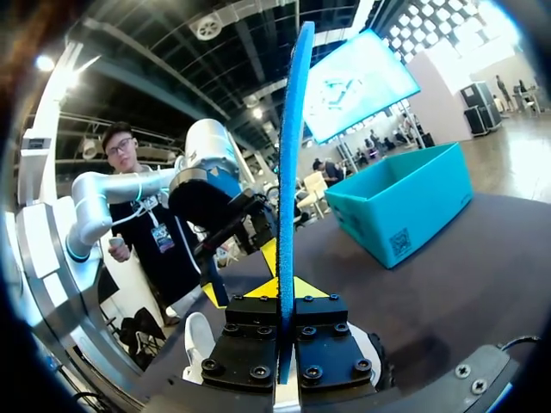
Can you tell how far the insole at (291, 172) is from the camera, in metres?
I'd estimate 0.066 metres.
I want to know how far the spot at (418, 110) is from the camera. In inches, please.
Maybe 154.8 inches.
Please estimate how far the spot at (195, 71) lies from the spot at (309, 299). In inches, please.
Best guess: 210.1 inches.
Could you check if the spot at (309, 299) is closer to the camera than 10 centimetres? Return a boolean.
true
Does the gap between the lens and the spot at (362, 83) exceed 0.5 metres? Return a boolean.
true
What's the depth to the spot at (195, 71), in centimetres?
It's about 317.3 centimetres away.
